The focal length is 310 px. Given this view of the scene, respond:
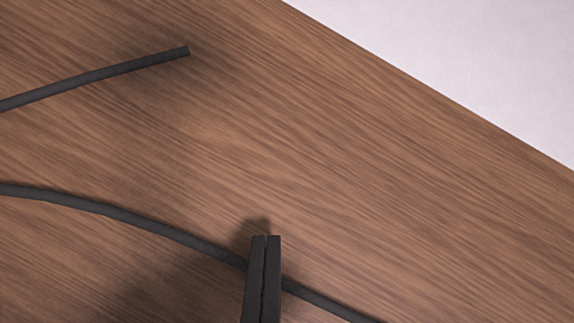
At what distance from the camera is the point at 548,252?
0.212 meters

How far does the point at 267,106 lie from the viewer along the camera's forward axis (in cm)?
20.6

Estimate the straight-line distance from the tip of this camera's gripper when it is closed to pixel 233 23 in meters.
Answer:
0.156

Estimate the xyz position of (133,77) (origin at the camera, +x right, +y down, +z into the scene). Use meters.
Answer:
(-0.097, -0.053, 0.195)

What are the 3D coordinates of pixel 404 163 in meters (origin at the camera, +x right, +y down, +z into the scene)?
(0.080, 0.002, 0.212)

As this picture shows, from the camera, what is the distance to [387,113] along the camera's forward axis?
0.724ft

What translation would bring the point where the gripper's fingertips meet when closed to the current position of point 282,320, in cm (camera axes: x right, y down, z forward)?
(0.8, 4.1, 0.3)

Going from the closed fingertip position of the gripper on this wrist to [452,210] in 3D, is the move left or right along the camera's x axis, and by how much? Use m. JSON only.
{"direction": "right", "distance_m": 0.123}

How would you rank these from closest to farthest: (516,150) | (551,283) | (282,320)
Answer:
(282,320) < (551,283) < (516,150)

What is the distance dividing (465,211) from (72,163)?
0.247m

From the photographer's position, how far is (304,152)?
20.1cm

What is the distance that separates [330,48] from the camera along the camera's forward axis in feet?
0.747

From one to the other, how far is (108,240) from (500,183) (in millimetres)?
256

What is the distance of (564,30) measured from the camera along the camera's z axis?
1.221 m

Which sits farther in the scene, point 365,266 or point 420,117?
point 420,117

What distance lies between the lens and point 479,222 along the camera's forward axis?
20.9 cm

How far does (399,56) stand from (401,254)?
0.992 meters

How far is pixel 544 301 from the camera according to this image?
202 mm

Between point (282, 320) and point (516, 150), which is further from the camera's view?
point (516, 150)

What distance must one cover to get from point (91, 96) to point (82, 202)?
6.6cm

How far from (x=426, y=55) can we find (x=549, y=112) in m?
0.486

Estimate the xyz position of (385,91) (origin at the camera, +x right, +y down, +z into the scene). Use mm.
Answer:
(72, -51, 225)

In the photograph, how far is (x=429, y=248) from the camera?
0.198 meters

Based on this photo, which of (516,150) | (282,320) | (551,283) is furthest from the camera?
(516,150)

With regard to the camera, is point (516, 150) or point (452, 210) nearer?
point (452, 210)

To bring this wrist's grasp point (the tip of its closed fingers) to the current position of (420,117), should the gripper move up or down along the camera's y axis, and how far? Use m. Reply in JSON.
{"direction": "up", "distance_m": 0.079}

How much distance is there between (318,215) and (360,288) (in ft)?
0.160
